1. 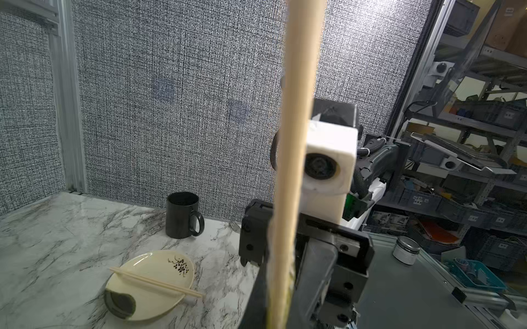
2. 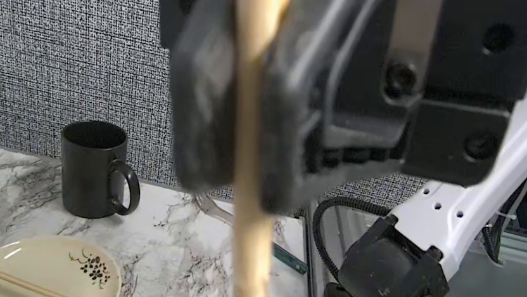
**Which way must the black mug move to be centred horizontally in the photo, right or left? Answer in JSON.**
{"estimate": "right"}

